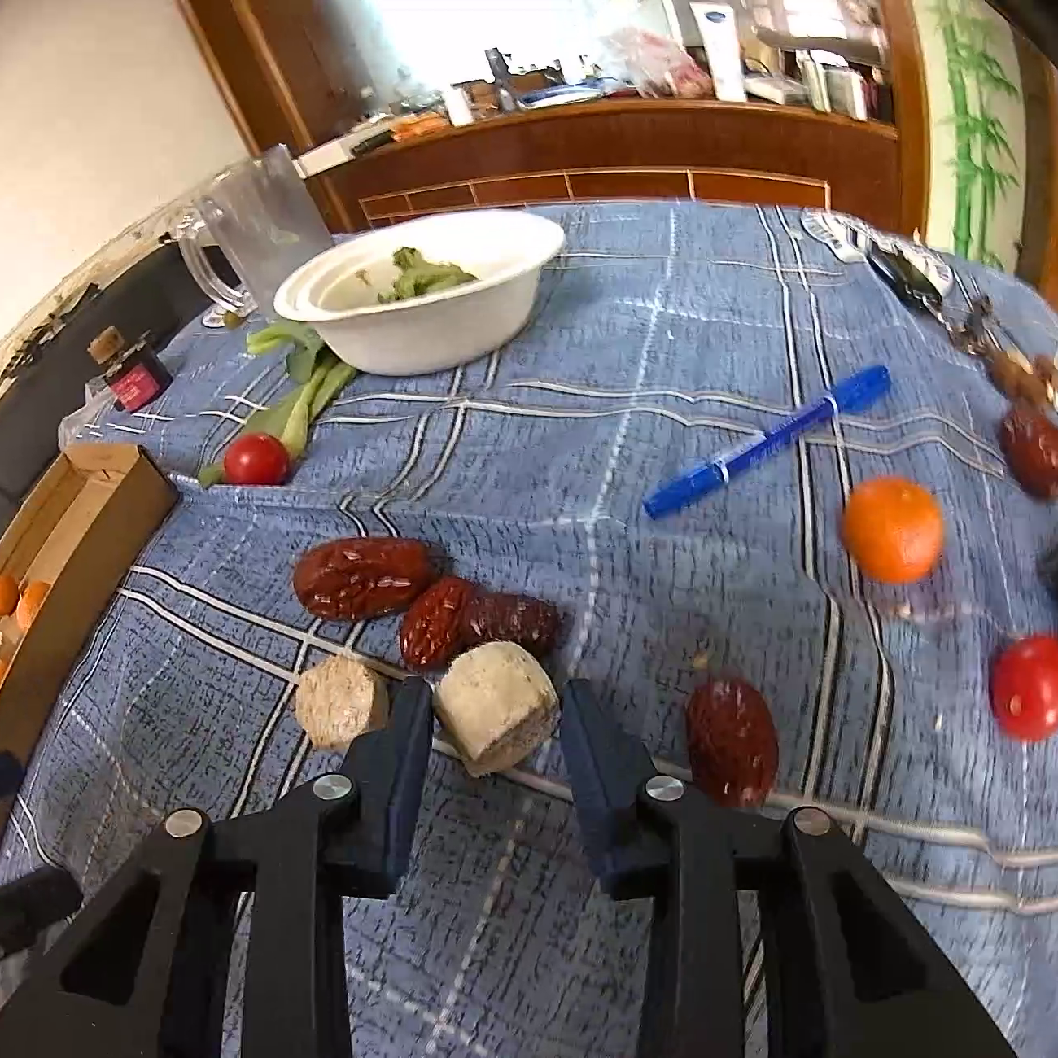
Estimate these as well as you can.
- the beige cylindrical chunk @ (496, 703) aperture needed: 2.6 centimetres
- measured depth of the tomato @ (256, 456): 20.6 centimetres
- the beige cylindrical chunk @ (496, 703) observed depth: 10.7 centimetres
